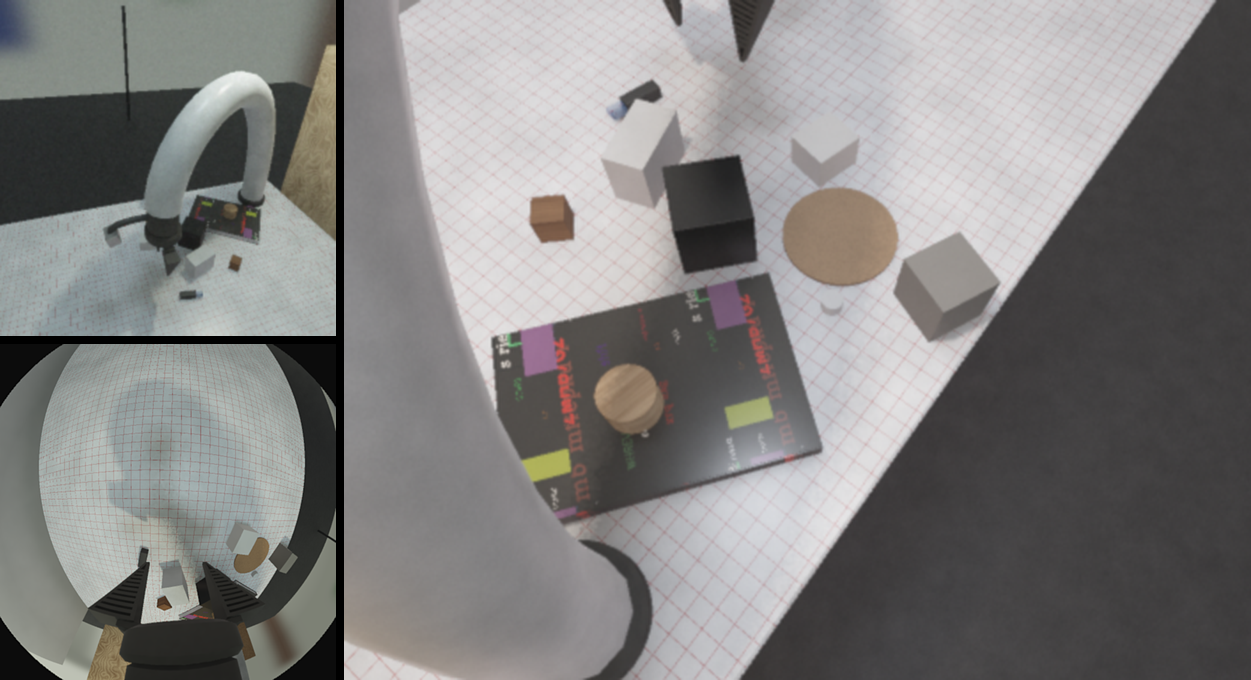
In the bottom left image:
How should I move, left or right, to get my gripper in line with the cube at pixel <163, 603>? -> left
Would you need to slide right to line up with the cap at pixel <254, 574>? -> yes
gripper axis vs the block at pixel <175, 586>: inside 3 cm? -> no
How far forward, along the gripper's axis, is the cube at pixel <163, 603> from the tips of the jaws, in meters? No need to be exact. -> 0.04 m
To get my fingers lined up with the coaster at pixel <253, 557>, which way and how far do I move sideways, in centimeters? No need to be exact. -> 18 cm right
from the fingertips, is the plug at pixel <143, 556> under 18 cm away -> yes
